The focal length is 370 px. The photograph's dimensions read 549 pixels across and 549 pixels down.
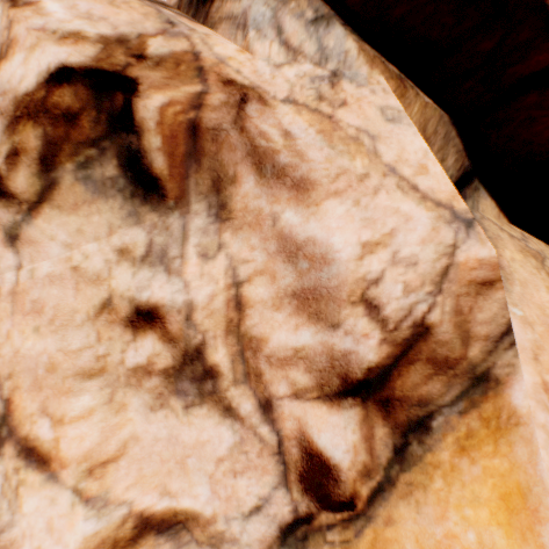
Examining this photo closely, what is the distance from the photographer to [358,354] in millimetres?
3900

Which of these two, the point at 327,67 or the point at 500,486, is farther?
the point at 327,67

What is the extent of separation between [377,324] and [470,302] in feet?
3.18

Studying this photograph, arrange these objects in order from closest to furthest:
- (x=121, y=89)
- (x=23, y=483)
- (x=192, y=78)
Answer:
(x=121, y=89), (x=192, y=78), (x=23, y=483)

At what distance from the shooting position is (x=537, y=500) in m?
3.35

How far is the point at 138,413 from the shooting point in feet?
14.5

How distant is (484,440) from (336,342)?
172cm

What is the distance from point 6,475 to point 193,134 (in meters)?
4.02

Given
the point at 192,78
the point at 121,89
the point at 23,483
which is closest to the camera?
the point at 121,89

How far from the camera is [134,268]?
417 centimetres

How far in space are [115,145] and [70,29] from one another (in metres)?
1.25

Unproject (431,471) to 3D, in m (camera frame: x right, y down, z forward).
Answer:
(1.61, 1.99, 3.78)

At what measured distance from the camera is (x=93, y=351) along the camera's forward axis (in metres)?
4.38

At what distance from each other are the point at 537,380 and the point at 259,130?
13.6 feet

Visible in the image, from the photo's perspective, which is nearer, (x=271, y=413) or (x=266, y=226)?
(x=266, y=226)

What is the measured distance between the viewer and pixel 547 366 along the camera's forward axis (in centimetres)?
412

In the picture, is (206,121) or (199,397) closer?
(206,121)

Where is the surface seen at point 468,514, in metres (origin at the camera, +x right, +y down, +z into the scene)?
(1.90, 2.33, 3.62)

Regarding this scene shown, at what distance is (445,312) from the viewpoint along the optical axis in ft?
12.2

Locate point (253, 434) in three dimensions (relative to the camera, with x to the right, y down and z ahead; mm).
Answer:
(-200, 1726, 4221)

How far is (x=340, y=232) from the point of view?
149 inches

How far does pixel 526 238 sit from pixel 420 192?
10.3 feet

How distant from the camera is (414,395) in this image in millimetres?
3815
